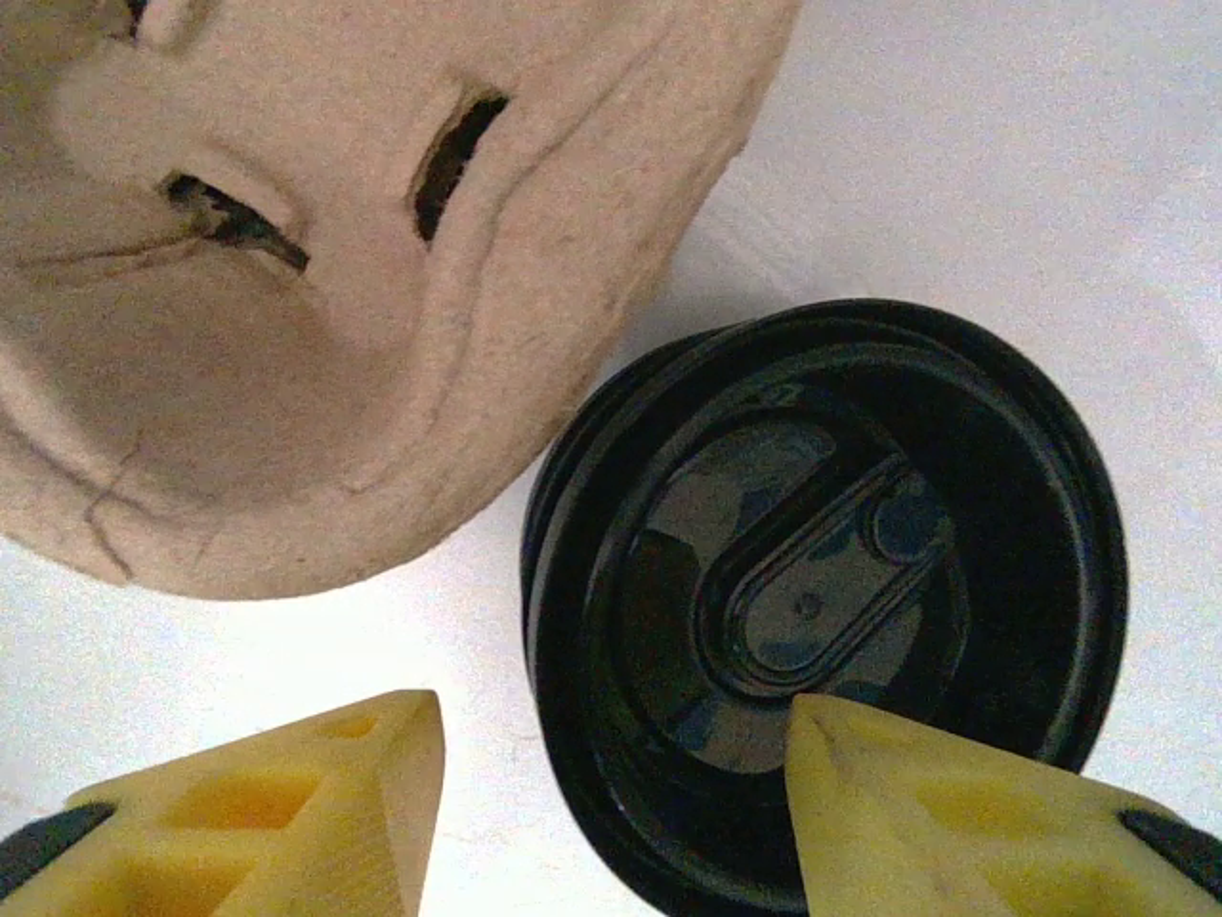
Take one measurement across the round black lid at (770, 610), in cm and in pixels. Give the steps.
Real size: about 8.8 cm
Edges: (542, 731), (1093, 440)
Size in pixels = sqrt((1093 - 542)^2 + (731 - 440)^2) = 623 px
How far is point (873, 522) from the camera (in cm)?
11.8
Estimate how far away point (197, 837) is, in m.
0.06
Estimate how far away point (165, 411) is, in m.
0.08
